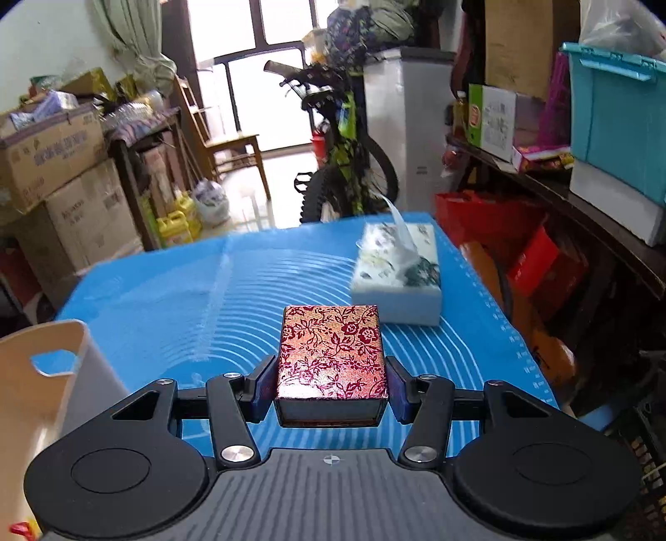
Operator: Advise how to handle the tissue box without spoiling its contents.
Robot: Grip the sides gently, avoiding the protruding tissue.
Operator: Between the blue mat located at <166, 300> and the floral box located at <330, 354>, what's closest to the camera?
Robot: The floral box.
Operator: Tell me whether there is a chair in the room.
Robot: Yes, a wooden chair stands near the glass doors.
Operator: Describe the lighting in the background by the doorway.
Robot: Bright, overexposed daylight through the glass.
